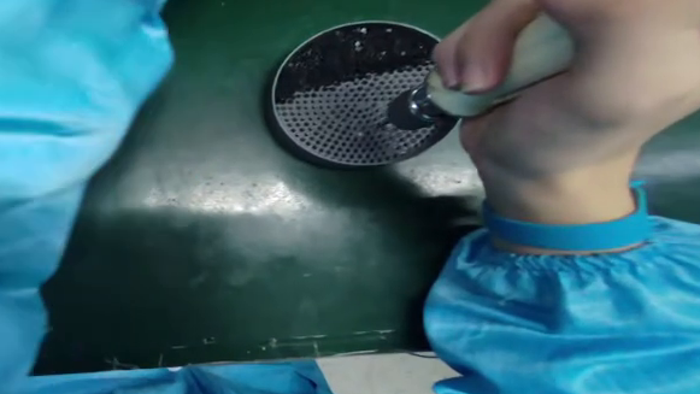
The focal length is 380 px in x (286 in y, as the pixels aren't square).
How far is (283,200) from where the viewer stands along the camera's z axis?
0.269 m

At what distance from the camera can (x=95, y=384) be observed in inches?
10.20

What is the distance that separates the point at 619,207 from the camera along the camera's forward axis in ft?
0.759

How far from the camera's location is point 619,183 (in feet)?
0.740

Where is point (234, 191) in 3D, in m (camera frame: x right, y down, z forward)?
(-0.070, -0.007, 0.257)

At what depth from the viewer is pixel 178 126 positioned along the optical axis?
0.818 ft

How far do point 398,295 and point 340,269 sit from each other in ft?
0.148

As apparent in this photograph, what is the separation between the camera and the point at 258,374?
1.217 feet

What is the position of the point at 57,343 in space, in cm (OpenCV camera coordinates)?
(-18.0, 13.2, 19.4)

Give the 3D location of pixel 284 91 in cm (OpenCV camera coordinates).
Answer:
(-3.9, -9.0, 26.4)

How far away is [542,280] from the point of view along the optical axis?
25.2 centimetres

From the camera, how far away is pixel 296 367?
17.13 inches

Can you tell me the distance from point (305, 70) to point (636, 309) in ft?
0.735

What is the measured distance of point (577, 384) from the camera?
0.826 ft

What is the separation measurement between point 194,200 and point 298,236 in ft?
0.252
